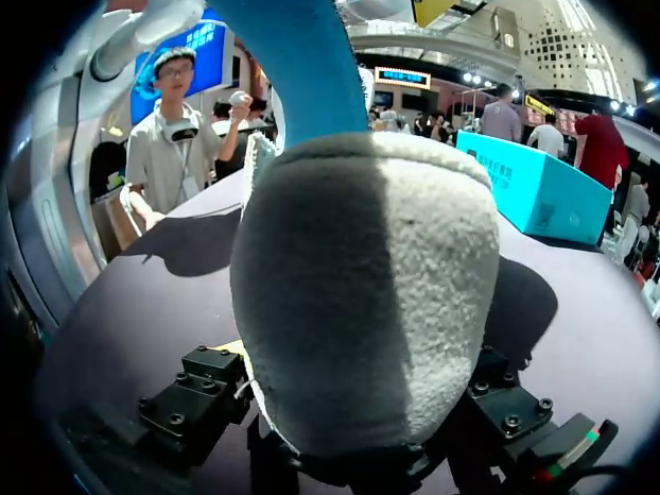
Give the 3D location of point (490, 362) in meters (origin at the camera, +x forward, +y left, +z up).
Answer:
(0.059, -0.059, -0.043)

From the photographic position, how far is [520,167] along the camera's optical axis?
25.7 centimetres

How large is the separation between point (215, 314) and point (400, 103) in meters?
6.377

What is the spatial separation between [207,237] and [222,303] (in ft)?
0.446

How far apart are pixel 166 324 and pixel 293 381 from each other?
16.0cm

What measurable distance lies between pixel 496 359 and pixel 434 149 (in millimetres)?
78

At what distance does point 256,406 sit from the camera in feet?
0.316

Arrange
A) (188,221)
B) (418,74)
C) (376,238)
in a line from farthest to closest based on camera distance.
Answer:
1. (418,74)
2. (188,221)
3. (376,238)

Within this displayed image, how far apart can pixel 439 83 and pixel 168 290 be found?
670.9 centimetres

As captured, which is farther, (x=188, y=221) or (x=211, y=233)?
(x=188, y=221)

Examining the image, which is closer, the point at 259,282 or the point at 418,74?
the point at 259,282

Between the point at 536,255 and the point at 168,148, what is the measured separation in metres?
1.189

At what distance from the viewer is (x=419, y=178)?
0.046 metres

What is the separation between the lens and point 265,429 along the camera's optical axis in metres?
0.085

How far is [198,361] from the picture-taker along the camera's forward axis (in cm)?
6.6

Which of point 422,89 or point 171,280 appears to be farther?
point 422,89

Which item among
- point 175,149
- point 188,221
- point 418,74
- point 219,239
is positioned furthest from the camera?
point 418,74

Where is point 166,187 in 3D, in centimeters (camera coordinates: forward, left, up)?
(76.3, 72.3, 26.7)

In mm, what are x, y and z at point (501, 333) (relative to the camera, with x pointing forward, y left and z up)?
(126, -132, -66)

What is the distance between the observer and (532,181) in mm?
231

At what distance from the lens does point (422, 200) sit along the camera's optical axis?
0.045 metres

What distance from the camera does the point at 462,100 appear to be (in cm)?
419.2

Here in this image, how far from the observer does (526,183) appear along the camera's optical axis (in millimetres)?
245
